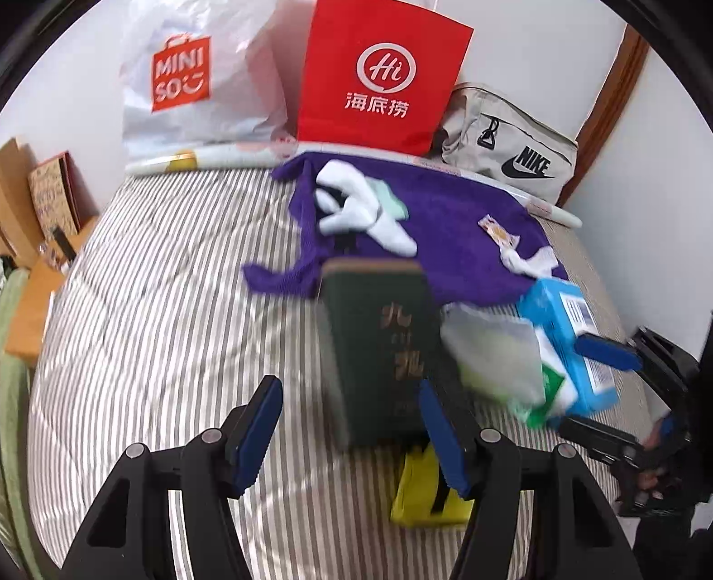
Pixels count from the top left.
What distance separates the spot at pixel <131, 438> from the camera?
13.3 cm

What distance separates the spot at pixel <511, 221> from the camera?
37.7 cm

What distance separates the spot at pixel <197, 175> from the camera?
31.5 cm

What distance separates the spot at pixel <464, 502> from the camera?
13.9 cm

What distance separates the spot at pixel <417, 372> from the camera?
15.3 cm

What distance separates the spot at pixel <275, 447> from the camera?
16.4 cm

